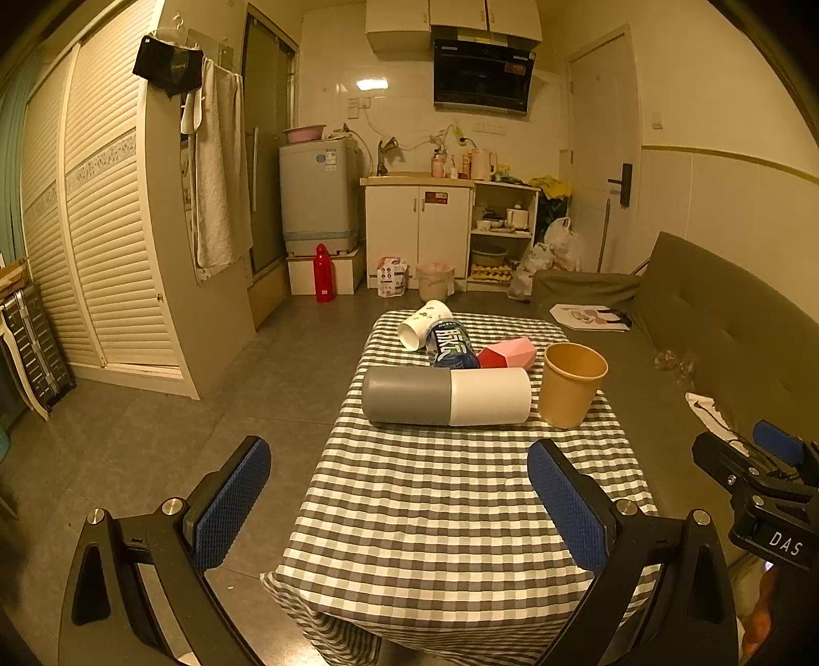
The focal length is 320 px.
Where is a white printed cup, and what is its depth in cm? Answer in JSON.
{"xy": [422, 324], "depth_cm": 51.4}
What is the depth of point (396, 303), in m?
2.018
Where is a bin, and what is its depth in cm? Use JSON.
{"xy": [435, 282], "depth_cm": 188.3}
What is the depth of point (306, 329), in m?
1.723
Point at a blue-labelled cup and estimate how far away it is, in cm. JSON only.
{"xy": [450, 346], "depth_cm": 42.8}
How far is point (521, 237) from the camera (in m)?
2.057
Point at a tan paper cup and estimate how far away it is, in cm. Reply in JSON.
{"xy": [573, 384], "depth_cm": 33.1}
